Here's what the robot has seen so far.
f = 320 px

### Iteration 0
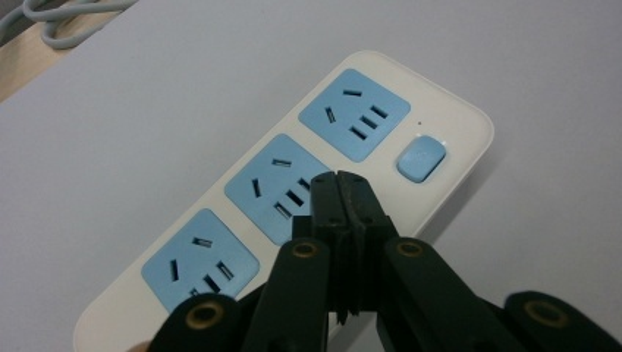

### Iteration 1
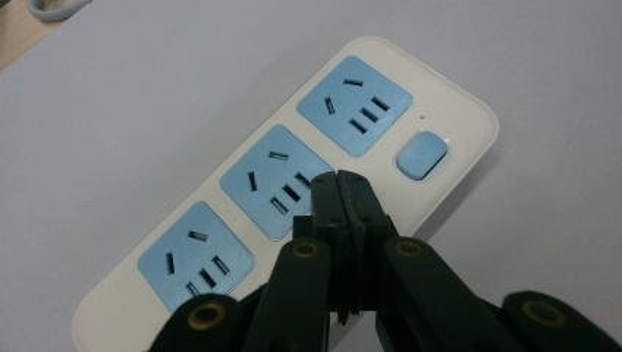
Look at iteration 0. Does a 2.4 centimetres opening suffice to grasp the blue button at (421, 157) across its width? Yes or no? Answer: Yes.
